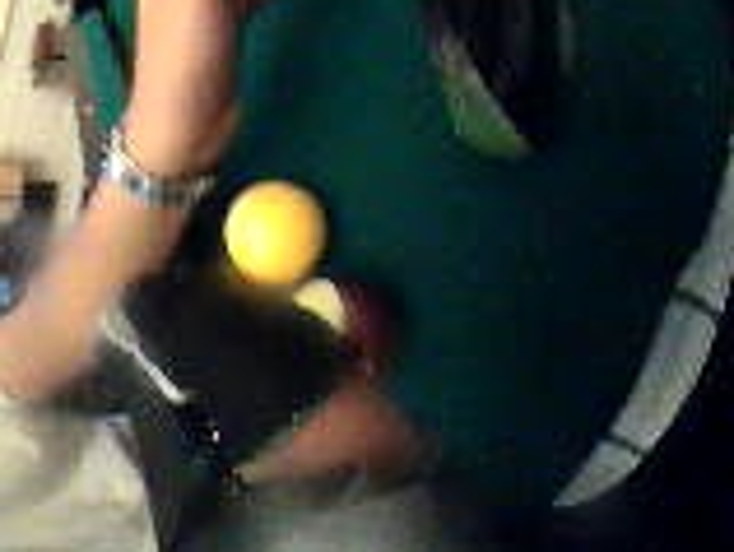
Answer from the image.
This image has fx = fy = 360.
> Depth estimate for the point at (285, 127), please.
22.9 cm
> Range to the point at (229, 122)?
16.1 cm
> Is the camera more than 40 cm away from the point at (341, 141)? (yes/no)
no
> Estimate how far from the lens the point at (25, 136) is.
131.8 cm
